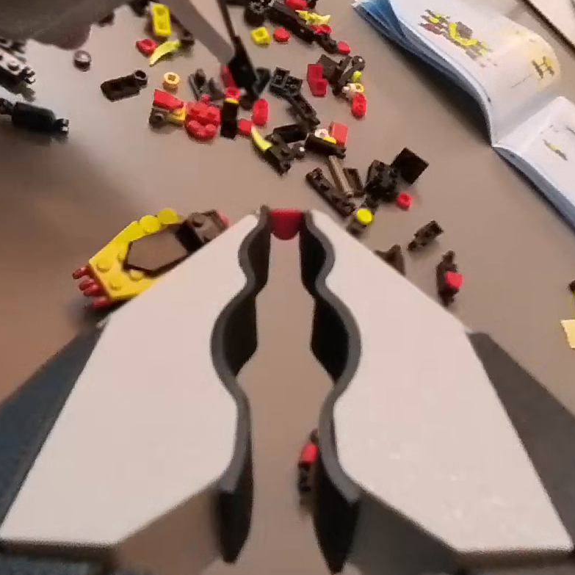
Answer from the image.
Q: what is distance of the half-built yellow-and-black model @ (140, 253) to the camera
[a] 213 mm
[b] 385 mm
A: a
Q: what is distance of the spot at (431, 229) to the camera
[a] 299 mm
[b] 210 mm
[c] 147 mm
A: a
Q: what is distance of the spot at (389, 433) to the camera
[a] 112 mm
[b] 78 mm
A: b
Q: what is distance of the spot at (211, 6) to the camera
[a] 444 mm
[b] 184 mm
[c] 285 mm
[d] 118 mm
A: b
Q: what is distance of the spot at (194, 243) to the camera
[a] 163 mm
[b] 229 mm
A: b
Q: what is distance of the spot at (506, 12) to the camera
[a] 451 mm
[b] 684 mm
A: a
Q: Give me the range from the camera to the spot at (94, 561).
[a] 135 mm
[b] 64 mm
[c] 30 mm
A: b
